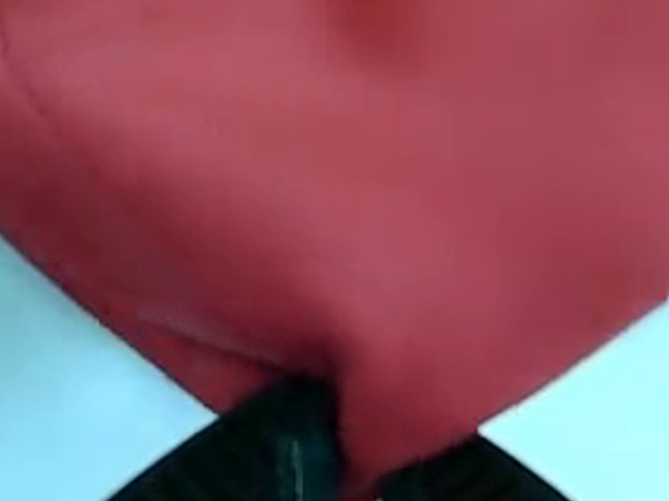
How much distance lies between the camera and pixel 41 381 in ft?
0.499

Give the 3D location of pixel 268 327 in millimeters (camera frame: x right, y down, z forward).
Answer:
(-8, 9, 128)

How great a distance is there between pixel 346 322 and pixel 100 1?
46 millimetres

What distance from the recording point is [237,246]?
124 millimetres

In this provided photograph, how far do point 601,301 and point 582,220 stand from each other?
1.1 centimetres

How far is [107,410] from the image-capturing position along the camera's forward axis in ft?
0.507

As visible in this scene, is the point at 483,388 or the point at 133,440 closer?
the point at 483,388

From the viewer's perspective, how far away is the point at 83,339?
149 millimetres

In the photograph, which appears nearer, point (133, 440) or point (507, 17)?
point (507, 17)

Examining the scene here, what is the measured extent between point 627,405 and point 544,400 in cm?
1.2

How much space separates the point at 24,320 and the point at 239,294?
0.123 feet

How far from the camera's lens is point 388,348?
0.419 feet

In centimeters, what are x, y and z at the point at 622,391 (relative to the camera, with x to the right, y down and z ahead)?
(4.2, 2.0, 15.3)

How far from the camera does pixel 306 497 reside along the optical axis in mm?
120

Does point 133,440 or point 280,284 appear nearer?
point 280,284

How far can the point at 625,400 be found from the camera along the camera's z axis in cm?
15.4

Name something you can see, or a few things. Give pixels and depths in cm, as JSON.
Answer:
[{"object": "red shirt", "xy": [452, 1], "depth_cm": 12.3}]

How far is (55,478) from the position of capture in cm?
16.0
